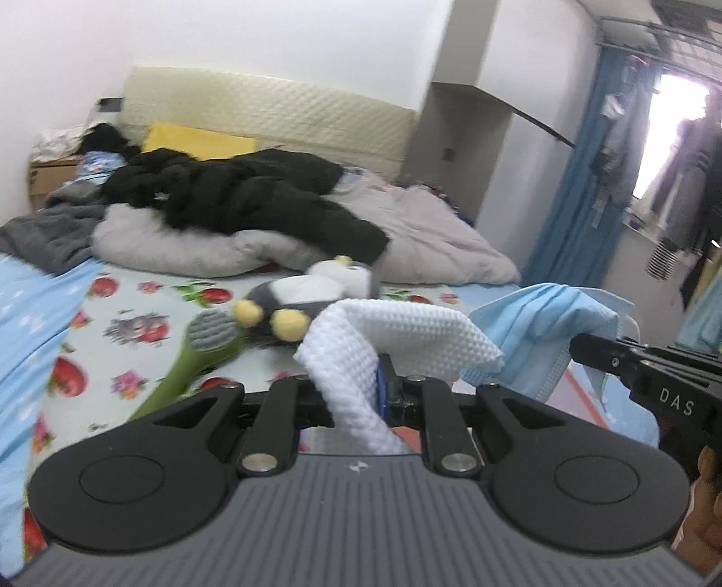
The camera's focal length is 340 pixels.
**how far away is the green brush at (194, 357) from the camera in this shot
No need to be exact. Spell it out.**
four hundred sixty millimetres

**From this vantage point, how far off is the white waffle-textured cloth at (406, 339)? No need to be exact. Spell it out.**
one hundred fifty-four millimetres

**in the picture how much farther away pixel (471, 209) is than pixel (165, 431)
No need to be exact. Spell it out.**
two thousand seventy-one millimetres

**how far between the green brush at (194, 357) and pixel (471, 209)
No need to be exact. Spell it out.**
two thousand thirty-nine millimetres

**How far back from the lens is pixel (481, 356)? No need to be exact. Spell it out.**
one hundred sixty-nine millimetres

